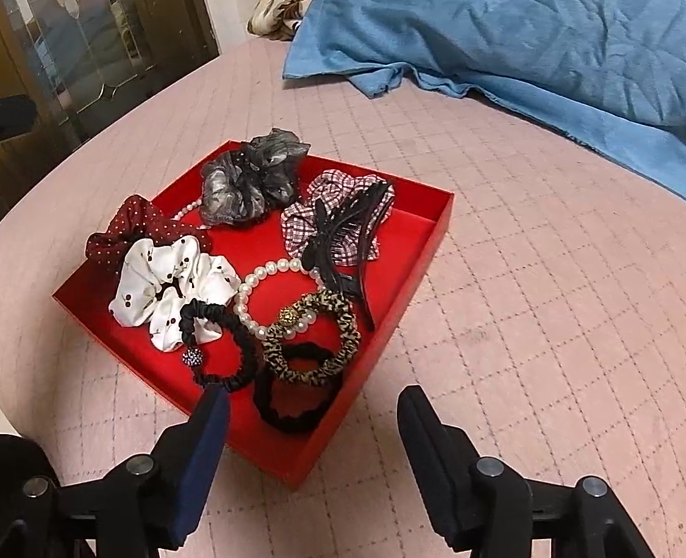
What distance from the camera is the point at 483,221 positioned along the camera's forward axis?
1.004ft

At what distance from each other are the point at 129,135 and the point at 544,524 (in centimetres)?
66.5

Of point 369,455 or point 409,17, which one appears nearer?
point 369,455

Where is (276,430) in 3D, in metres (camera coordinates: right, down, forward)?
(-0.037, 0.085, 0.197)

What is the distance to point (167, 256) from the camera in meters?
0.227

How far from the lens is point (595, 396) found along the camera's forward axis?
0.198 metres

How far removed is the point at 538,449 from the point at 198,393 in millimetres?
210

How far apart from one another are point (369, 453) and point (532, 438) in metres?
0.098

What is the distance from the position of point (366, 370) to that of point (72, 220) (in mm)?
394

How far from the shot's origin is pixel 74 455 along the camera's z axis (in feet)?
0.624

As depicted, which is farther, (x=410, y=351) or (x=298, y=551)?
(x=410, y=351)

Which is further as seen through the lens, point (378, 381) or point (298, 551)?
point (378, 381)

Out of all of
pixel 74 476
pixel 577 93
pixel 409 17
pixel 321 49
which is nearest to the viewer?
pixel 74 476

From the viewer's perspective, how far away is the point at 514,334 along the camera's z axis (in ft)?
0.771

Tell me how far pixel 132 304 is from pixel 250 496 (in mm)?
140

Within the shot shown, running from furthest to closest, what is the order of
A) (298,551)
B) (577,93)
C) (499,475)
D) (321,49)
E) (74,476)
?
1. (321,49)
2. (577,93)
3. (74,476)
4. (298,551)
5. (499,475)

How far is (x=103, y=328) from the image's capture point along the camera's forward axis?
0.248m

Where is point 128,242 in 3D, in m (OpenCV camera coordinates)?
(-0.168, -0.030, 0.260)

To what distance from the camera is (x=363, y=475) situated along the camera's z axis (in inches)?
7.15

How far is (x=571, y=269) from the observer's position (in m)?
0.266

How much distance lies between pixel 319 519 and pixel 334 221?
18.6 cm

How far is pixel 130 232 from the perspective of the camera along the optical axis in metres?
0.262

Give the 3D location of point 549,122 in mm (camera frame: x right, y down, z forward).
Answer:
(279, -210, 416)
